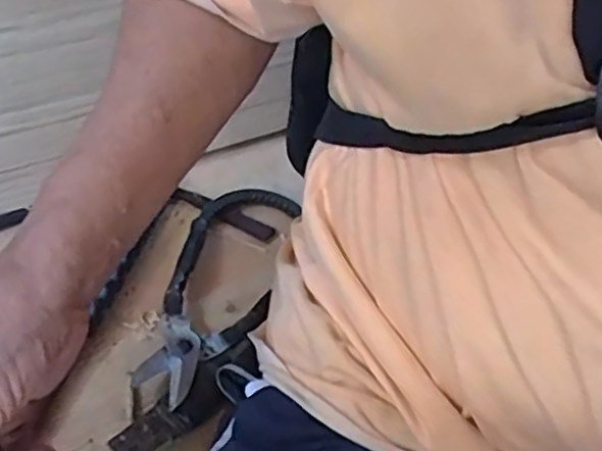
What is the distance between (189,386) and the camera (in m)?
0.435

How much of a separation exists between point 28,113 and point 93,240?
0.239 m

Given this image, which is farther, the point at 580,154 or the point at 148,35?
the point at 148,35

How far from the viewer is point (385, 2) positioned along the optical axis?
215 mm

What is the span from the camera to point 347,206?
34.7cm

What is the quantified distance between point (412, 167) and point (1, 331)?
0.186 meters

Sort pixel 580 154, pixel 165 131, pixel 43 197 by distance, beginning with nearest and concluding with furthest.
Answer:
pixel 580 154
pixel 43 197
pixel 165 131

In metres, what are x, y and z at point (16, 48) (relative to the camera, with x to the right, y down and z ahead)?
(-0.203, -0.127, 0.477)

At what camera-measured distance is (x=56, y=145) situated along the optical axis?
51.7cm

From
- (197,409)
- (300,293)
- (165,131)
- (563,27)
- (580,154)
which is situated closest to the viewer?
(563,27)

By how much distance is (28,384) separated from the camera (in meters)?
0.283

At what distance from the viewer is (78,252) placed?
0.299 m

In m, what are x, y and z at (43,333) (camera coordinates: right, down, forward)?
(-0.110, 0.046, 0.284)

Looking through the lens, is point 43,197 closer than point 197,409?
Yes

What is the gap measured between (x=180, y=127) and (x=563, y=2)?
7.67 inches

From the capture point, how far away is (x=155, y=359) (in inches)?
17.52

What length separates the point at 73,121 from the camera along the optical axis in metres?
0.519

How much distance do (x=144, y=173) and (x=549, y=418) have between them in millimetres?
208

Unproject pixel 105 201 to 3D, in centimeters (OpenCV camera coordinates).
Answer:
(-9.0, -1.1, 31.0)

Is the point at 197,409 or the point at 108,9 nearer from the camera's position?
the point at 197,409

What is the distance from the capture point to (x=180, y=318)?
0.473m

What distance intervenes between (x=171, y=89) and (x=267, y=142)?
0.299m

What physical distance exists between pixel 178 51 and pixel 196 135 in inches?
1.73
